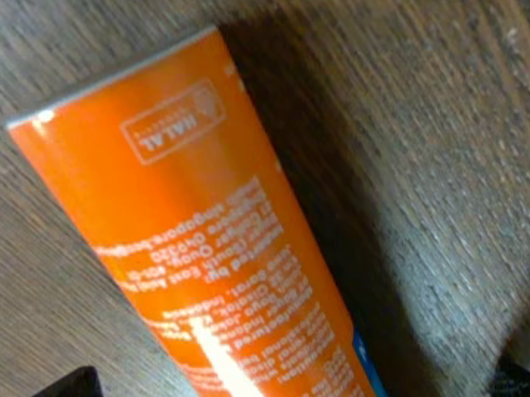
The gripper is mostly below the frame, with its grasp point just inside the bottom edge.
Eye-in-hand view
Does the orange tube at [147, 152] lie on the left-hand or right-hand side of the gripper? left
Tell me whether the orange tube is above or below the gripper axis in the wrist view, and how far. up 6 cm
